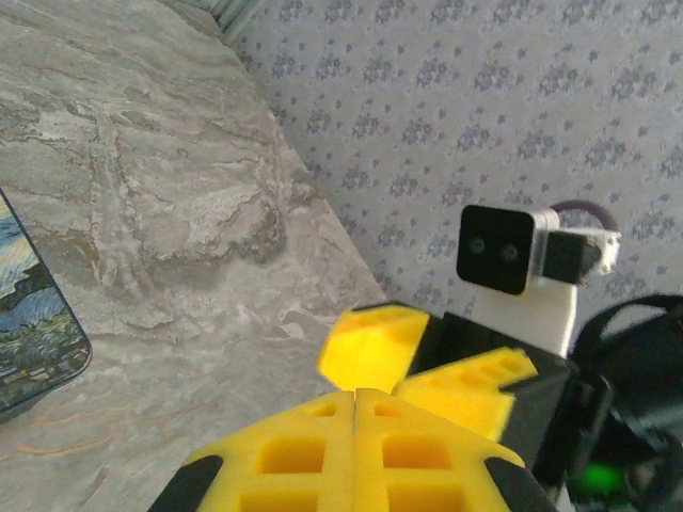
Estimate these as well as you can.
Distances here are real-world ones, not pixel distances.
As the crow flies, the point at (359,287) to the point at (517,402) is 0.48m.
Measured from the camera, the point at (240,53) is 0.75m away.
The distance from the point at (587,88) to the point at (634,230) is 0.20m.
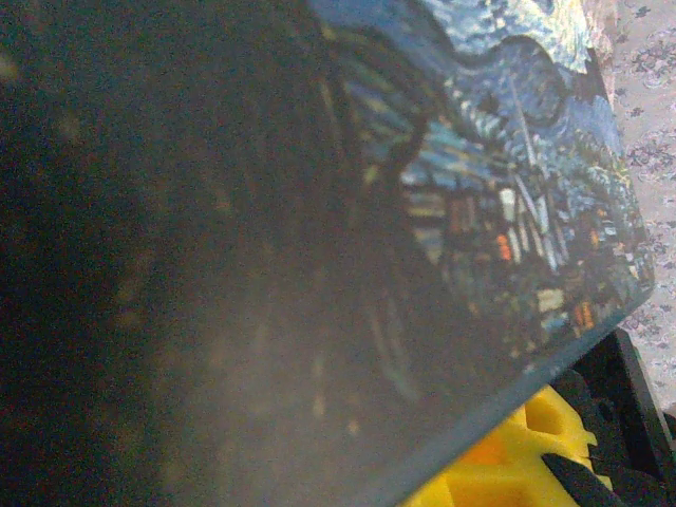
As the crow flies, the point at (637,401) to the point at (646,163) is 0.53m.
Measured from the camera, the point at (657,141) is 0.52m away.
The distance from the point at (634,173) to the point at (657,141) is 0.05m.
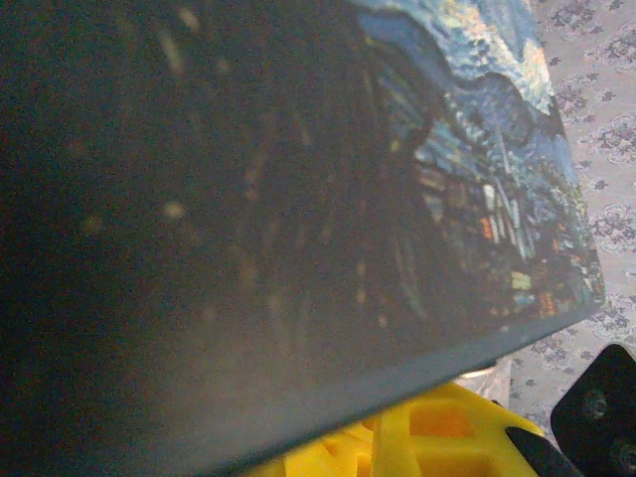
As the crow flies, the point at (566,57) to the point at (526,412) is 0.52m.
Measured from the camera, the point at (601,422) is 0.12m away.
The distance from the point at (469,385) to the point at (533,405) is 0.26m.
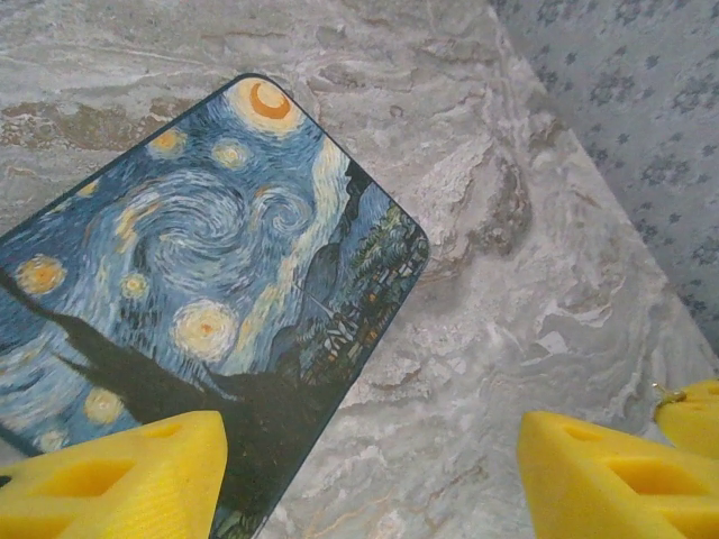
As the crow flies, the point at (292,400) to the point at (153,146) is 0.11m.
Measured from the camera, the point at (474,500) is 0.29m away.
The distance from the point at (598,103) to the point at (307,338) is 0.52m.
